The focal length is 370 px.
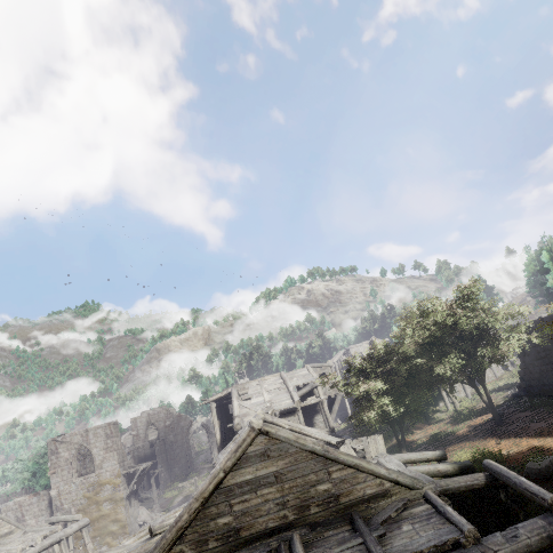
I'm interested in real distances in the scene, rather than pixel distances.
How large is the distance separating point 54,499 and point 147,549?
28.0 metres

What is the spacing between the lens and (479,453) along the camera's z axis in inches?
653

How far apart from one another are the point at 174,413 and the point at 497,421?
55.4 metres

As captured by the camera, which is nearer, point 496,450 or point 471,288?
point 496,450

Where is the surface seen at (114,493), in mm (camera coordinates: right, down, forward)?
(-15352, 20942, 34679)

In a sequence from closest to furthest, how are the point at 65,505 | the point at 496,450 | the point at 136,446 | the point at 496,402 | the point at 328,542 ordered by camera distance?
the point at 328,542 < the point at 496,450 < the point at 496,402 < the point at 65,505 < the point at 136,446

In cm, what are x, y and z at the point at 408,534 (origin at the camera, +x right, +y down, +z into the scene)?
(339, 666, 891)

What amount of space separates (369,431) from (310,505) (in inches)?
1135

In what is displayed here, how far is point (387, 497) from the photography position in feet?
34.2

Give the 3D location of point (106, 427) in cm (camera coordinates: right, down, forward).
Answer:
(-1690, 1546, 3674)

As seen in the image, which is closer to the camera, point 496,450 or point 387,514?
point 387,514

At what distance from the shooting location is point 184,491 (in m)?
46.9

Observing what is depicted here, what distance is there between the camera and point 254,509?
10.3m

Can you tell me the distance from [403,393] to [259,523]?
15290 millimetres

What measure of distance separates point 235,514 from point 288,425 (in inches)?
375

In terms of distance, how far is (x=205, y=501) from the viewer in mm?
10278

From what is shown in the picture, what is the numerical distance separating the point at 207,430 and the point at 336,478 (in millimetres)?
54162

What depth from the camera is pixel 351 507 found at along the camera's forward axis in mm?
10330

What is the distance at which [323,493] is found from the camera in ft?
34.3

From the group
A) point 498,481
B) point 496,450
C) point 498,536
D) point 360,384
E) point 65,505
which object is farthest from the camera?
point 65,505

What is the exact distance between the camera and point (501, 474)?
401 inches

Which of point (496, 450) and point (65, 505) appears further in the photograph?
point (65, 505)

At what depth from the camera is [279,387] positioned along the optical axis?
3071 centimetres
